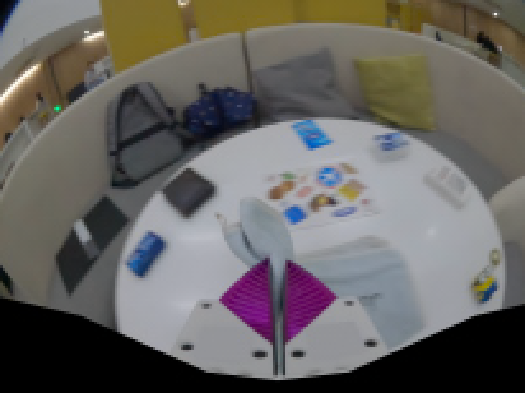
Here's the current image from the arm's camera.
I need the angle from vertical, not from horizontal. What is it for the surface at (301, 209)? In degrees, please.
About 88°.
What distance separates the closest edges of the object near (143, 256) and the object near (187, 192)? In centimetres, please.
About 7cm.
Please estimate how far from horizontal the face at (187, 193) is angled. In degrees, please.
About 3°.
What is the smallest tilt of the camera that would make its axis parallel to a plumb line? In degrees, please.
About 42°.
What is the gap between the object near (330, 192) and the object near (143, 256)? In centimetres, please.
About 22cm.
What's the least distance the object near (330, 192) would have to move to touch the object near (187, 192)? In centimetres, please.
About 10cm.
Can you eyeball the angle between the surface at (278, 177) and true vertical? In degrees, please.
About 90°.
